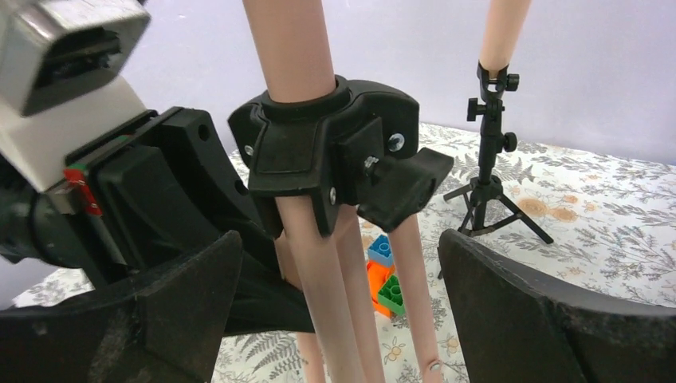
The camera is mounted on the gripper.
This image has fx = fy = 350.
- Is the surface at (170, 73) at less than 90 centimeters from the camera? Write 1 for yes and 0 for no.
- 1
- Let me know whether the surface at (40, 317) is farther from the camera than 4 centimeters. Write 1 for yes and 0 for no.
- 1
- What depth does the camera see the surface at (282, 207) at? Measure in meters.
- 0.108 meters
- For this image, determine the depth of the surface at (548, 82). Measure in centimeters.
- 55.9 centimeters
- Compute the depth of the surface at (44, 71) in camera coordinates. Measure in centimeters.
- 10.5 centimeters
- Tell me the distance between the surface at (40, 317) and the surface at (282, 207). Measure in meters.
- 0.064 meters
